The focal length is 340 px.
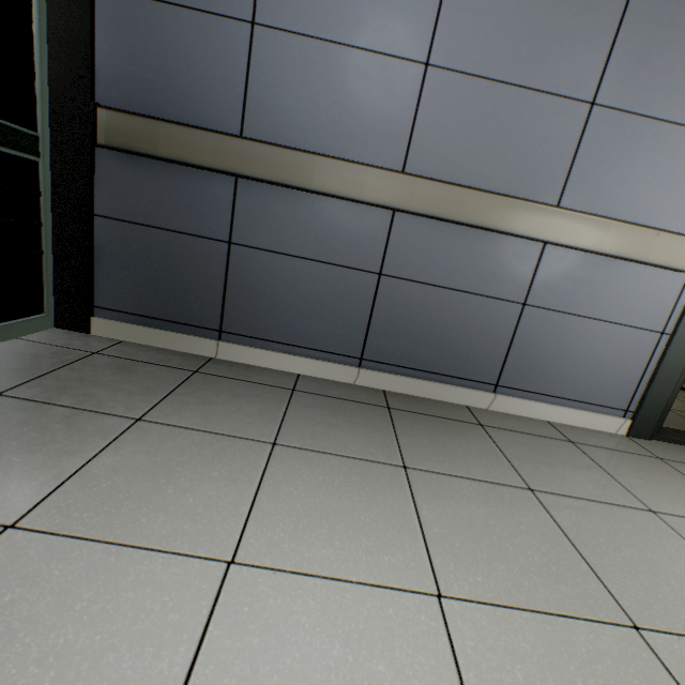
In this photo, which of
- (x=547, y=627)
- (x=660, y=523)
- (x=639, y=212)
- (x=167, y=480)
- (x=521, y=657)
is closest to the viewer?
(x=521, y=657)

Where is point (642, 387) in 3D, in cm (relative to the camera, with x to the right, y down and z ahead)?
(177, 27, 202)

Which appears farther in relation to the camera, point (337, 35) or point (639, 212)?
point (639, 212)

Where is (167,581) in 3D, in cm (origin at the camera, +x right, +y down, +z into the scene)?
(-37, 51, 73)

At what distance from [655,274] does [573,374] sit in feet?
2.18

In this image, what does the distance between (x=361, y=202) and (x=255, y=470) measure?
1.31m

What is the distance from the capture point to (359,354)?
197 centimetres

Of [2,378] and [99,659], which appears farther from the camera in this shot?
[2,378]

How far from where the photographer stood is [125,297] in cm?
189

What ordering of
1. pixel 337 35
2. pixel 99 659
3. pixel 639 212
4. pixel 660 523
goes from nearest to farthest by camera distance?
pixel 99 659 < pixel 660 523 < pixel 337 35 < pixel 639 212

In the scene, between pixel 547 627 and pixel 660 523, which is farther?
pixel 660 523

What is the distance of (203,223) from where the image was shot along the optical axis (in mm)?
1785

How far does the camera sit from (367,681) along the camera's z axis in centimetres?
63

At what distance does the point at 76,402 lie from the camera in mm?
1275

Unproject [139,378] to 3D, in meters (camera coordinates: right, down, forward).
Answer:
(-0.92, 0.16, 1.55)

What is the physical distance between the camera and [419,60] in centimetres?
159

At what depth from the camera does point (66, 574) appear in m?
0.70

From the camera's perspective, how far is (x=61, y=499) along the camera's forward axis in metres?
0.87

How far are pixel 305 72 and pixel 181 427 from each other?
167 centimetres

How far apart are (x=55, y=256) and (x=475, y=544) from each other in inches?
91.4

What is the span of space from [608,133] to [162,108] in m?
2.16

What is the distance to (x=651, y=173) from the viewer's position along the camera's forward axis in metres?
1.71

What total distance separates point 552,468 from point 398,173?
153cm
